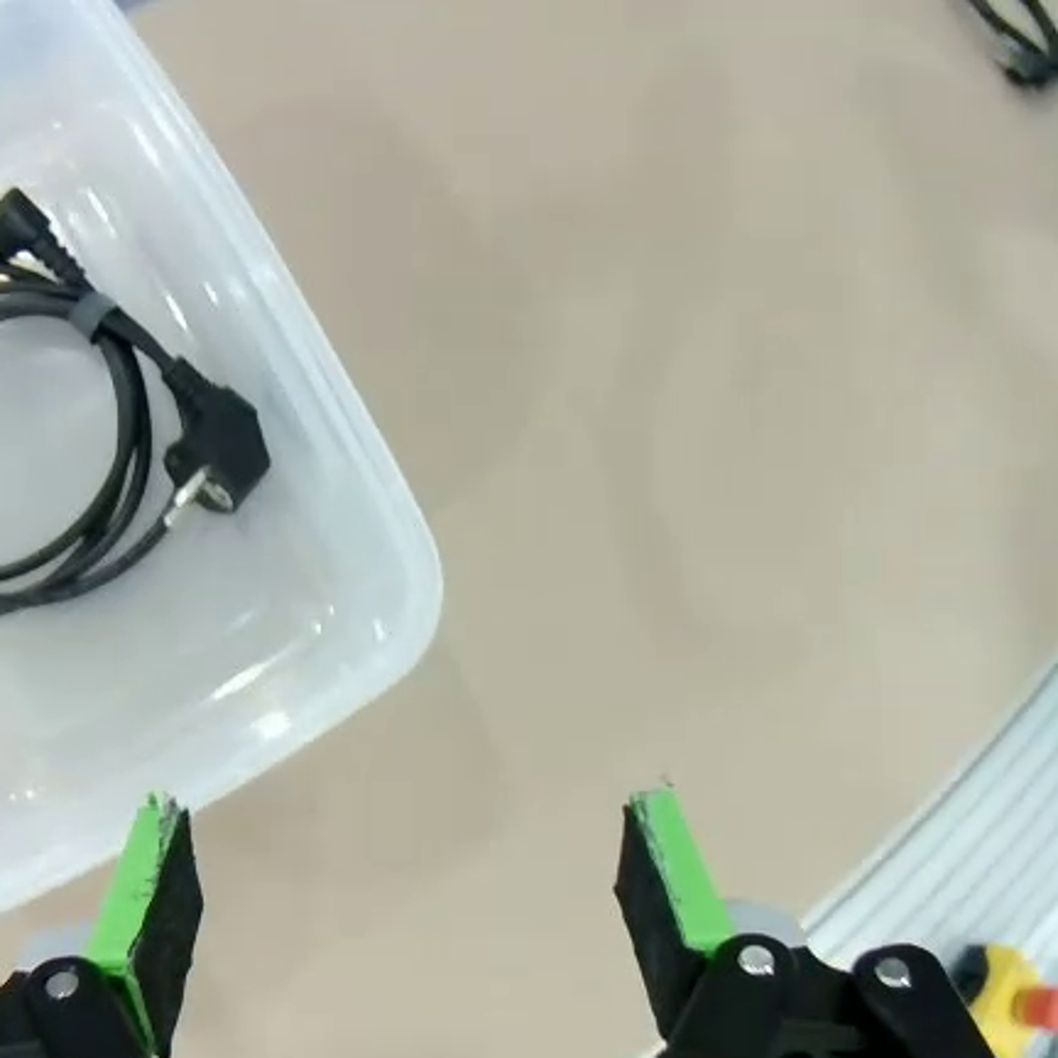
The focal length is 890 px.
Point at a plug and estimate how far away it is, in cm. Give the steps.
Pixel: (224, 439)
Edge pixels: (172, 479), (237, 392)
Size in pixels = sqrt((237 - 172)^2 + (479 - 392)^2) = 109 px
Physical size ≈ 4.2 cm
Depth = focal length * physical size / size in pixels = 890 * 4.2 / 109 = 34.3 cm
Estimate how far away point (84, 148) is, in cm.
36.3
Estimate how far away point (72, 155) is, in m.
0.363
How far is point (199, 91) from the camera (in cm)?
39.4
